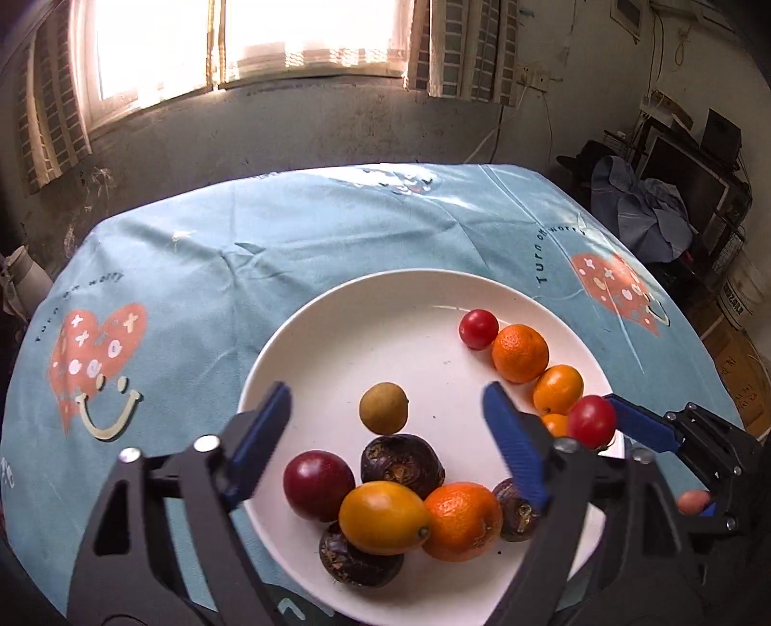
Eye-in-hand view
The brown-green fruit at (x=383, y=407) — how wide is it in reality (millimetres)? around 25mm
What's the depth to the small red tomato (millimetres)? around 210mm
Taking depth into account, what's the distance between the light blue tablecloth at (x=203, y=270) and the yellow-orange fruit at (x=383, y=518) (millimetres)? around 261mm
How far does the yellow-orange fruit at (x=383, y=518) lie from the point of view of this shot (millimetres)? around 96mm
